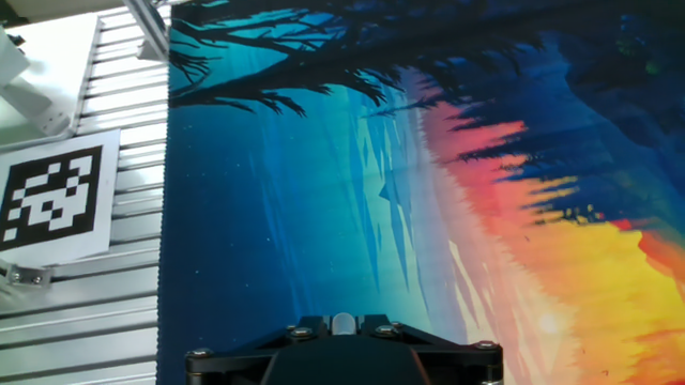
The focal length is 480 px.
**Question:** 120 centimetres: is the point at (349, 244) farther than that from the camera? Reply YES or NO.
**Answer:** NO

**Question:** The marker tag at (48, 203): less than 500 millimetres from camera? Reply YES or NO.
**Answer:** NO

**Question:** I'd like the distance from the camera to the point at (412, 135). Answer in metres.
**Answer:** ~0.67 metres

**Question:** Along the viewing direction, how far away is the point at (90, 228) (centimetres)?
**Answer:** ~67 centimetres

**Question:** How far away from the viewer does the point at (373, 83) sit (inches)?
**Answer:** ~29 inches

